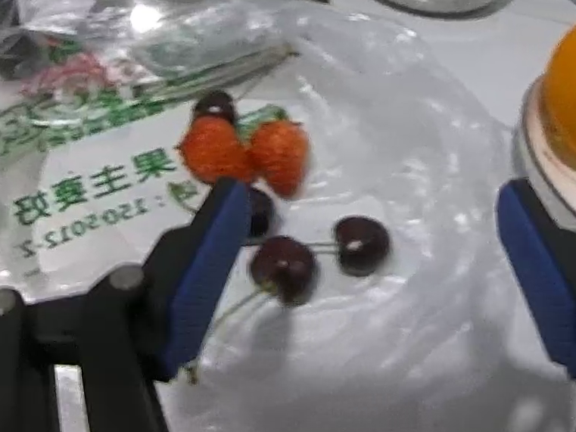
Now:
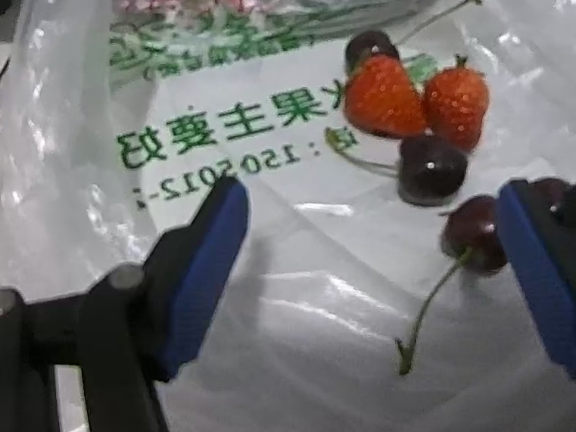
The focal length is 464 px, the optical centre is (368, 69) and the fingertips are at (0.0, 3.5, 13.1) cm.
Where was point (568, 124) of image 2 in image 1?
[395, 160]
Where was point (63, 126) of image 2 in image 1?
out of view
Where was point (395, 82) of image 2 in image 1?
[215, 141]
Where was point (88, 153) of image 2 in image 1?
out of view
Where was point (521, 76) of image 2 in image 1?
[352, 118]
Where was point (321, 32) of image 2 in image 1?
[180, 95]
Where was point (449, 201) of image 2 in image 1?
[267, 240]
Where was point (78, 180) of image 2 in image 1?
out of view
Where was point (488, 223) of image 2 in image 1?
[283, 259]
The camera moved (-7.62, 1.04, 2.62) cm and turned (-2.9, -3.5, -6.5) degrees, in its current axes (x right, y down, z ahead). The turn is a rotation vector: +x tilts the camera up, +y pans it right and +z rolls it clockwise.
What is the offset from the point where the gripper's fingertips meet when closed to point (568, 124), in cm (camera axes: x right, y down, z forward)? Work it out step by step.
In image 1: (395, 160)
Lens distortion: too large to triangulate
Depth ~ 21.3 cm
Right of the camera ~ 9.9 cm
Down from the camera ~ 2.7 cm
From the fingertips = (right, down, depth) - fingertips = (9.9, 2.7, 21.3) - (0.0, 3.5, 13.1) = (9.9, -0.8, 8.2) cm
Is that point where the fingertips would close? no
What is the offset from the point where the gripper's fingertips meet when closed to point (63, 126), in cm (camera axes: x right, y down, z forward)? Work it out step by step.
In image 1: out of view, so can't triangulate
Depth ~ 11.8 cm
Right of the camera ~ -9.3 cm
Down from the camera ~ 1.7 cm
From the fingertips = (right, down, depth) - fingertips = (-9.3, 1.7, 11.8) - (0.0, 3.5, 13.1) = (-9.3, -1.8, -1.3) cm
Is that point where the fingertips would close? no
